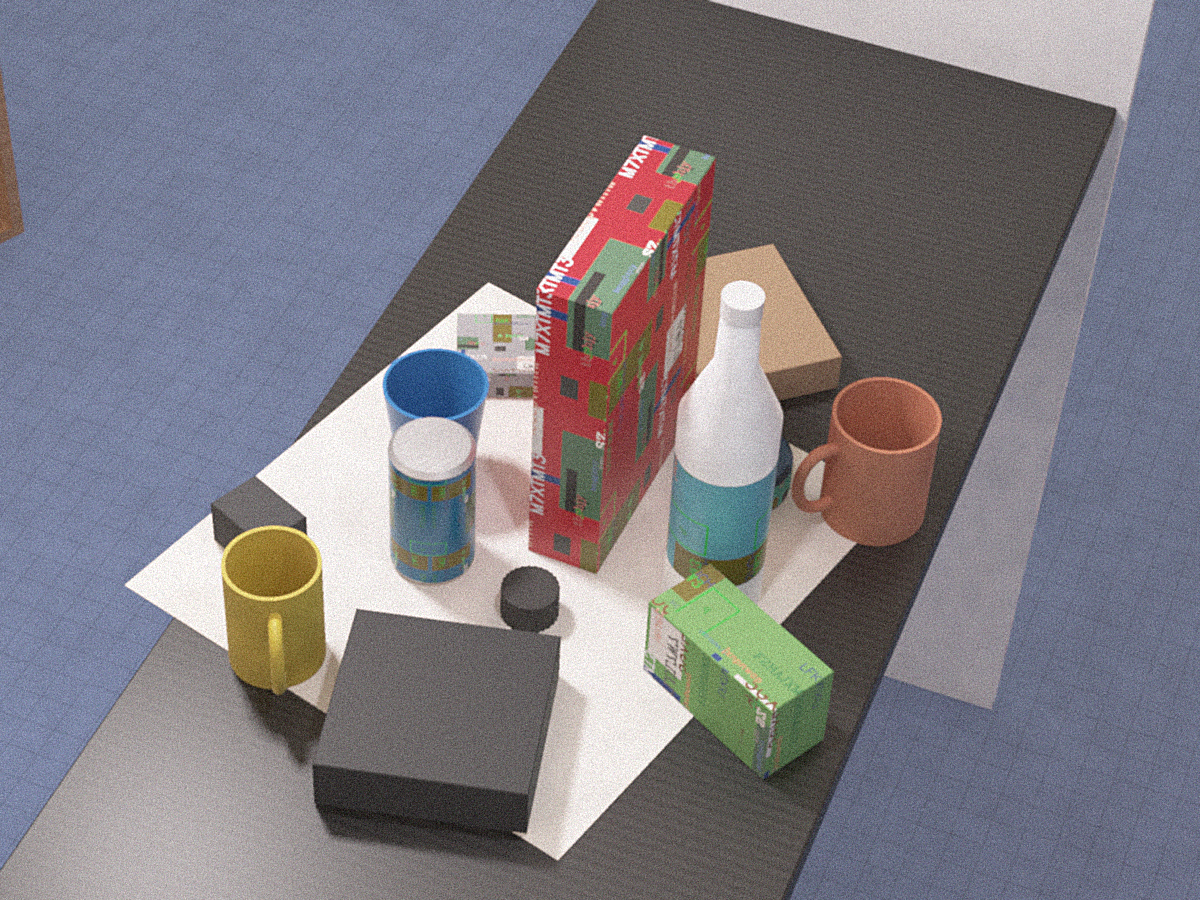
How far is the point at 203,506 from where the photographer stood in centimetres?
331.0

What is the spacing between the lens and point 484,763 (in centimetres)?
186.8

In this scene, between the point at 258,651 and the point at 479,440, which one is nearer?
the point at 258,651

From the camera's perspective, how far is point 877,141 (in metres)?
2.46

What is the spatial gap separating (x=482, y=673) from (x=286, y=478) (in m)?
0.29

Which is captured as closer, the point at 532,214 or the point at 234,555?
the point at 234,555

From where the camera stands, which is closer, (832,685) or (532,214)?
(832,685)

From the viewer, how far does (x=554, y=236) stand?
2343mm

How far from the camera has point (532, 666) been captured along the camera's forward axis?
6.340ft

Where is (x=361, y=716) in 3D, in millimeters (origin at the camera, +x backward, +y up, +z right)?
(-1893, -189, -170)

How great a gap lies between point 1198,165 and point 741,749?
2.18 m

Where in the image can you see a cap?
[529, 599]

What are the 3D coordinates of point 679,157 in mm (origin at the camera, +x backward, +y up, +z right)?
(-1992, 219, 59)

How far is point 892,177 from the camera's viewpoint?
242.1 centimetres

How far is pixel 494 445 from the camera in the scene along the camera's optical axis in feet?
7.07

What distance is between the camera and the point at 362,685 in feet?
6.28

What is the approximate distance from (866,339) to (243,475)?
1284 millimetres

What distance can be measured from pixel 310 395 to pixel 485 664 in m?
1.57
